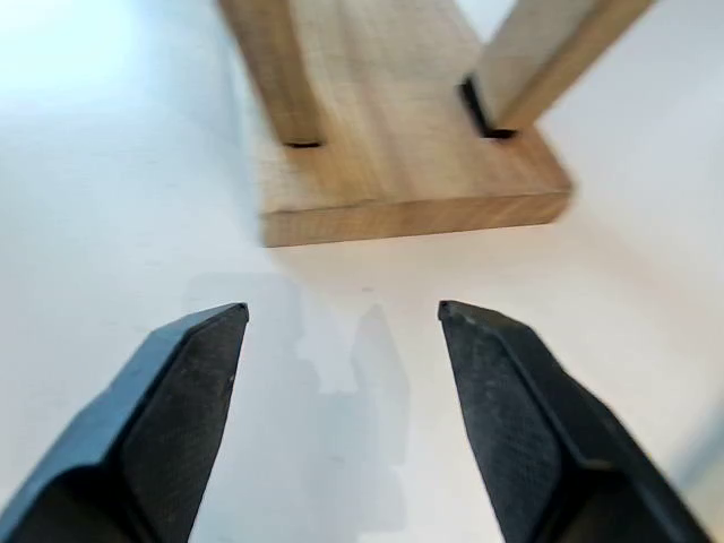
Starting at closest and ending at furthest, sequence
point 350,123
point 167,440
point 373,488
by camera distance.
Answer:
1. point 167,440
2. point 373,488
3. point 350,123

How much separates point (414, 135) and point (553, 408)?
138 millimetres

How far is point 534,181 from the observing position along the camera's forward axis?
15.8 centimetres

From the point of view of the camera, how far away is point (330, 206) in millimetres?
136

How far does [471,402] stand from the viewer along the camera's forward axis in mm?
81

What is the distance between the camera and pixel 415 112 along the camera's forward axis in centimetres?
16.6

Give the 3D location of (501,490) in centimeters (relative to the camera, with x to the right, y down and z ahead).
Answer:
(2.8, 3.9, 6.7)

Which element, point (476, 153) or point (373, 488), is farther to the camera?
point (476, 153)

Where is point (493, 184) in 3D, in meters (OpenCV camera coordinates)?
(0.062, -0.048, 0.154)

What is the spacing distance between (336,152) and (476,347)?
10.7 cm

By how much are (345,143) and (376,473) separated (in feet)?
0.431

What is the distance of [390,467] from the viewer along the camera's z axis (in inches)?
4.62

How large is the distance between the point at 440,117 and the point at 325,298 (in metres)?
0.106

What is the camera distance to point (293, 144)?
0.145 metres

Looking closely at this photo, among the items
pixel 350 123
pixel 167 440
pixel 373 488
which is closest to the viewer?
pixel 167 440

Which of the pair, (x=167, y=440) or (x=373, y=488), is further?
(x=373, y=488)

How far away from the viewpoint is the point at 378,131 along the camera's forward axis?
0.156 m

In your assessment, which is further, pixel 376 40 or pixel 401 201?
pixel 376 40

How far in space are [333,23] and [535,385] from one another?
8.20 inches

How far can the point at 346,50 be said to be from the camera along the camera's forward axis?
0.582 ft

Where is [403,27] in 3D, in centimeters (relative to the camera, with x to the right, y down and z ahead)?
(2.7, -14.8, 19.3)

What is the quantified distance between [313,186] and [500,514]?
0.396ft

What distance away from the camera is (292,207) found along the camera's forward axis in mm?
133
